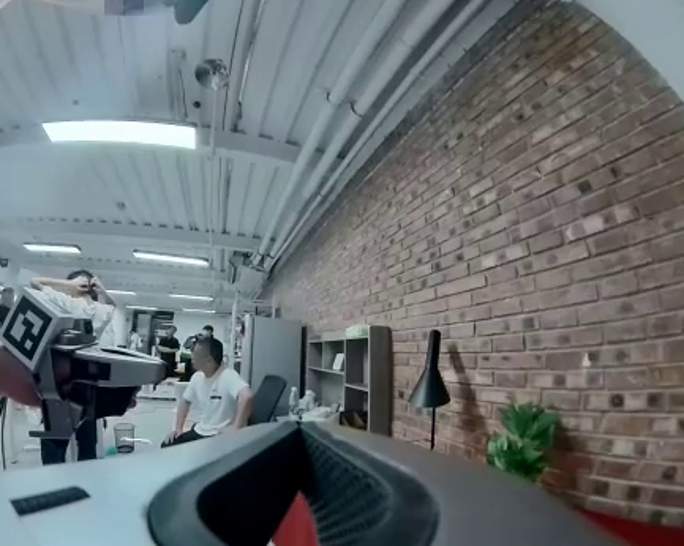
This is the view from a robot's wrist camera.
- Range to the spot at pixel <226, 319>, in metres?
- 4.520 metres
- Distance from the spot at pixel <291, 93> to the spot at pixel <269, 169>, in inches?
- 35.8 inches
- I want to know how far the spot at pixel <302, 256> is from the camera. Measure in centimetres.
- 288.3 centimetres
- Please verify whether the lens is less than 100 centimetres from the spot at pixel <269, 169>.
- no
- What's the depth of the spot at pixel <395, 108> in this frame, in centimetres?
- 145.2 centimetres
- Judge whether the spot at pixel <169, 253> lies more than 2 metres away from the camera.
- yes
